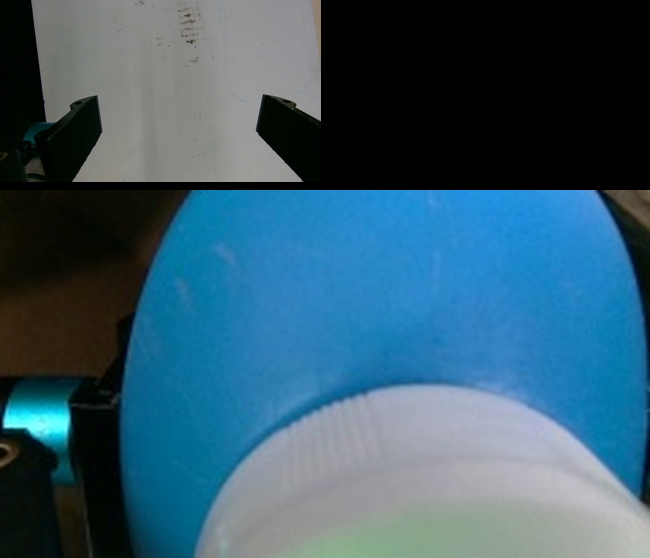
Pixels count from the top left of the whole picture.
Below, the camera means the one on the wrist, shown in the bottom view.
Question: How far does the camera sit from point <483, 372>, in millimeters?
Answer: approximately 76 millimeters

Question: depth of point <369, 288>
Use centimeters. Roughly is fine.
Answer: approximately 7 centimeters

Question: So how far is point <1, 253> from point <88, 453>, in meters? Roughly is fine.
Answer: approximately 0.09 meters

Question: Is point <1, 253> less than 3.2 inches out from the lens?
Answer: no

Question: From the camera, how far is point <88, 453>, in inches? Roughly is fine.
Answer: approximately 4 inches

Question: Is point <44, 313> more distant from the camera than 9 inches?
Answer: no

